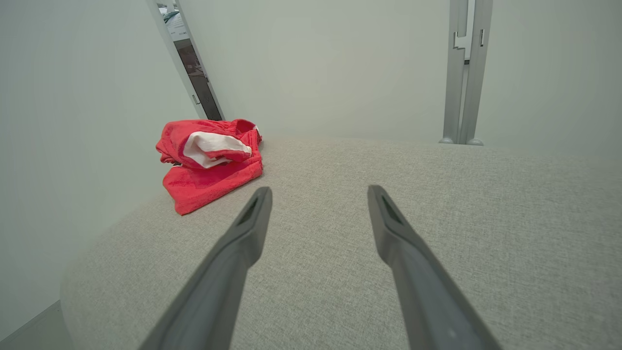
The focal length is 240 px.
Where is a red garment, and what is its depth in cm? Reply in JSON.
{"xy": [212, 146], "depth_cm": 36.8}
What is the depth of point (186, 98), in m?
0.85
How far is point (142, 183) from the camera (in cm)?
78.9
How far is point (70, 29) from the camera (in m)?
0.59
